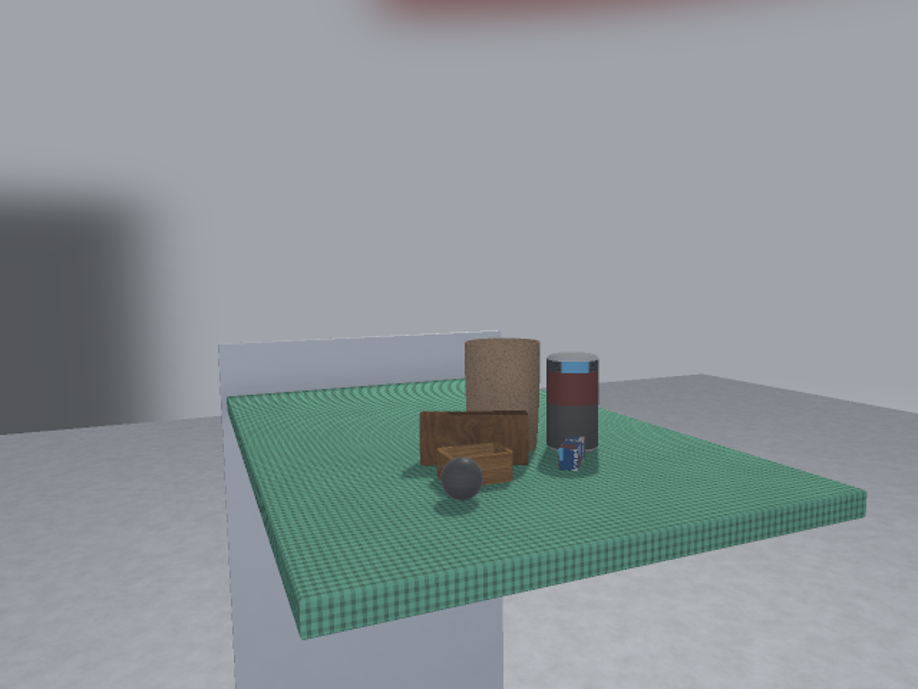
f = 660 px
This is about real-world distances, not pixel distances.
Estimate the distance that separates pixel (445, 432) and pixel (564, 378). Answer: approx. 16.5cm
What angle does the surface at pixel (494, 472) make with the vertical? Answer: approx. 0 deg
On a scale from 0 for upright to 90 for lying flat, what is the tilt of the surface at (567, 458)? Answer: approx. 0 deg
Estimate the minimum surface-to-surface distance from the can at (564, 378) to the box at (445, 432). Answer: approx. 4.9cm
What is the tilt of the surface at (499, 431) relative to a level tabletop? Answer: approx. 90 deg
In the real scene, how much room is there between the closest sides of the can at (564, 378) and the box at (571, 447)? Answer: approx. 1.0cm
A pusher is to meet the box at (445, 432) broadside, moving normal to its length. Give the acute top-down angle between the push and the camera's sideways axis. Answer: approx. 89 deg
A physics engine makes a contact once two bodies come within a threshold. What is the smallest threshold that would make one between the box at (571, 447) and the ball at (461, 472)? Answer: approx. 12.7cm
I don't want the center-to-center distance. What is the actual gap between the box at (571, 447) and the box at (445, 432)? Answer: approx. 3.8cm
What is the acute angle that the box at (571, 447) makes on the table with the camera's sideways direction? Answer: approx. 71 deg
